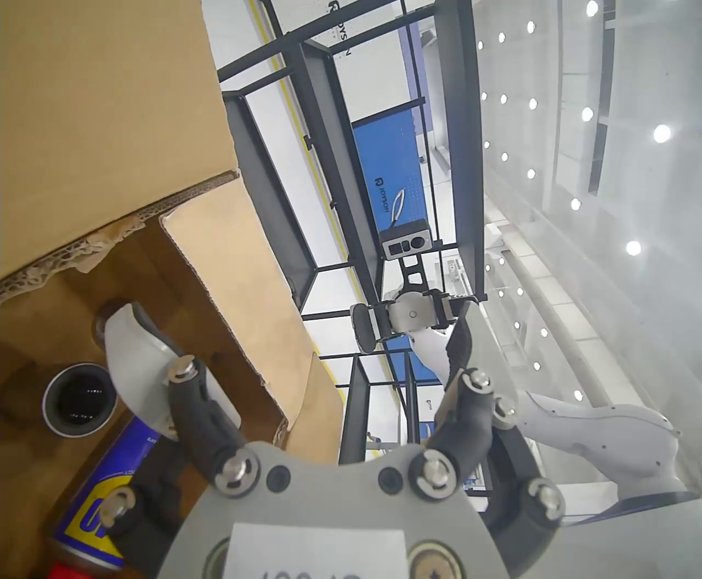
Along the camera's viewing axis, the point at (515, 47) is 156 inches out.
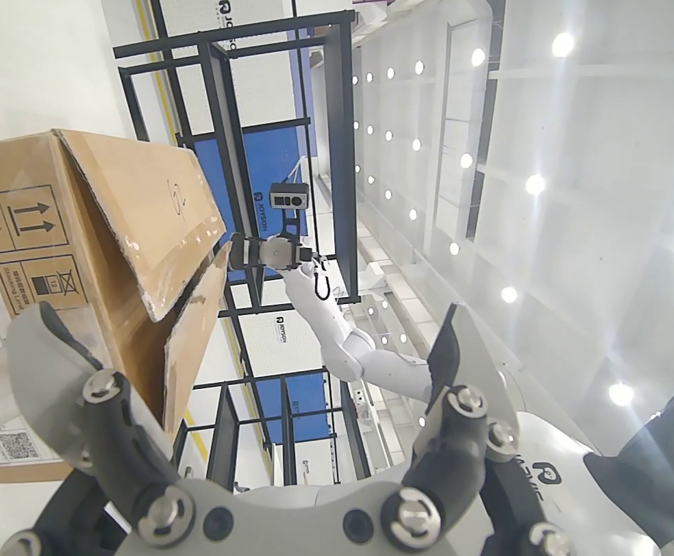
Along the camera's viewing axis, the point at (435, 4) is 191 inches out.
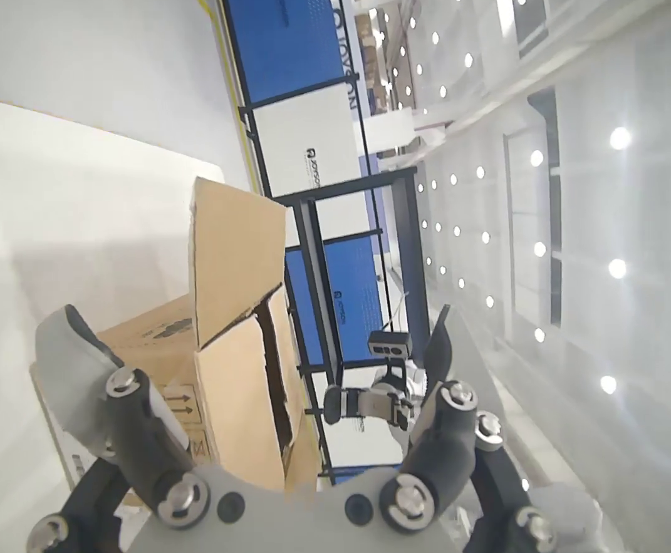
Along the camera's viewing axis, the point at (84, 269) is 11 inches out.
